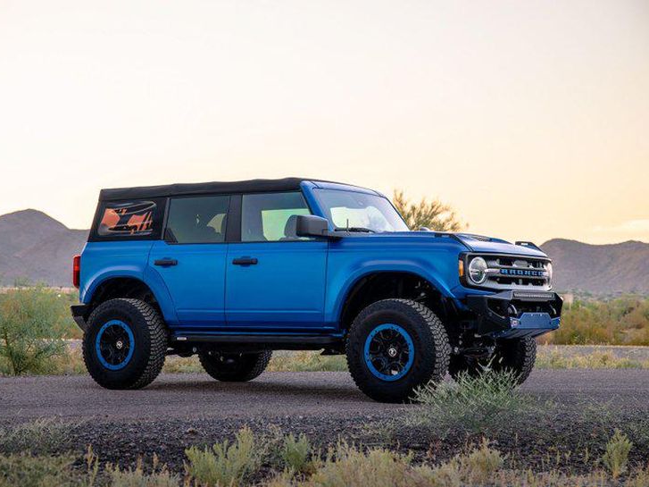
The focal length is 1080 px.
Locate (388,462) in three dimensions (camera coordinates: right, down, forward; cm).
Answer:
(43, 147, 723)

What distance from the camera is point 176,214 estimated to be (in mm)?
14149

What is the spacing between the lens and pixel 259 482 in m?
7.52

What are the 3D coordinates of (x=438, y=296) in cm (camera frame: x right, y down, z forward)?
(133, 61, 1259)

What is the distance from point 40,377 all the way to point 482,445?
423 inches

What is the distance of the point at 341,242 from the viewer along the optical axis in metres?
12.4

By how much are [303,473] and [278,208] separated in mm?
5797

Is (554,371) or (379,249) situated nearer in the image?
(379,249)

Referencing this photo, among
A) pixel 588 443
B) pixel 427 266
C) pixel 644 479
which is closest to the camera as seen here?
pixel 644 479

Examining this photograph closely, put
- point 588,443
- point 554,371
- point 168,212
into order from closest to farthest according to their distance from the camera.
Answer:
point 588,443 < point 168,212 < point 554,371

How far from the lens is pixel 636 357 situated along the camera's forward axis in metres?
26.3

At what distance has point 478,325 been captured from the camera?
1201 cm

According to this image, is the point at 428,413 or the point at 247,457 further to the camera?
the point at 428,413

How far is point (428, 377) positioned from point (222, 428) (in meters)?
3.13

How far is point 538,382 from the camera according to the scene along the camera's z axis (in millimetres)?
16526

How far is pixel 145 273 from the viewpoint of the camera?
14123 millimetres

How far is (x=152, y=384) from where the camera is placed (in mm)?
15645

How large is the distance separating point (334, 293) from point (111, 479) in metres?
5.38

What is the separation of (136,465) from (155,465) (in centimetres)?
46

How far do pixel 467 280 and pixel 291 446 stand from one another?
14.4 ft

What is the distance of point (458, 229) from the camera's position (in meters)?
43.4

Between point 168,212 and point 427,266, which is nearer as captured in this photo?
point 427,266

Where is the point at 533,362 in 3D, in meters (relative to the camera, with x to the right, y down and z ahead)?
(2.72, 1.54, 14.03)
